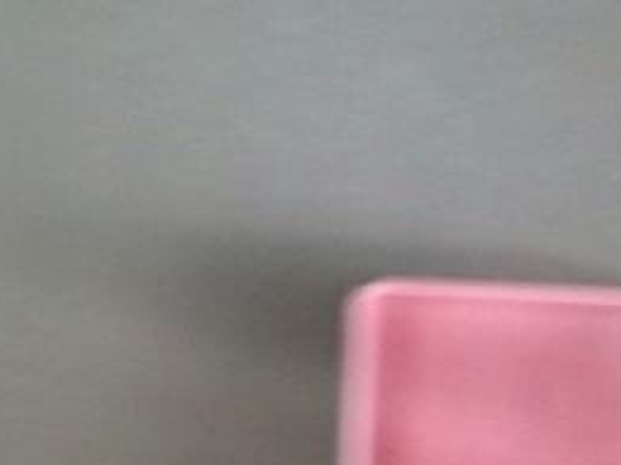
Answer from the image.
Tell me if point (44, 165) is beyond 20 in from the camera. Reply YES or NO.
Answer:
NO
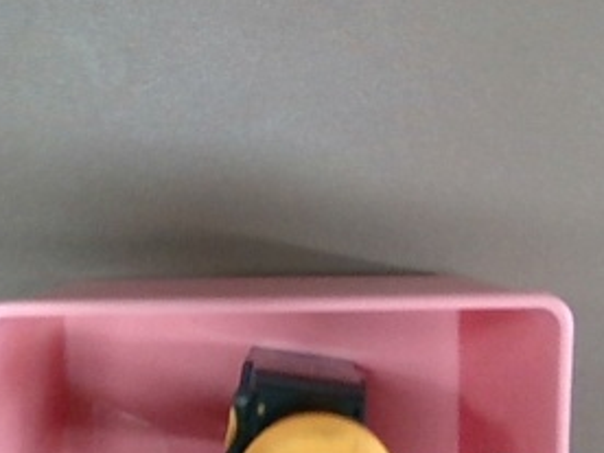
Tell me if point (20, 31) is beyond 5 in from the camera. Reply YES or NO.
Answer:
YES
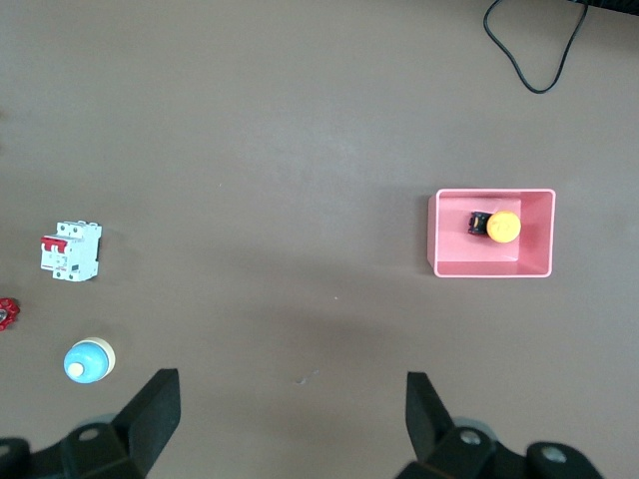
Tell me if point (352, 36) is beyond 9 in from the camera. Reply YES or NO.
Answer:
YES
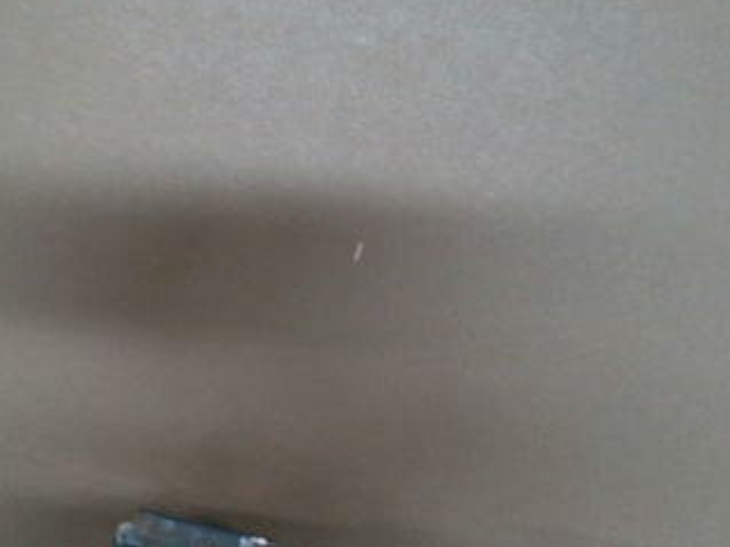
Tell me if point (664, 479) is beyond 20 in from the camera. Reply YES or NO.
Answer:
NO
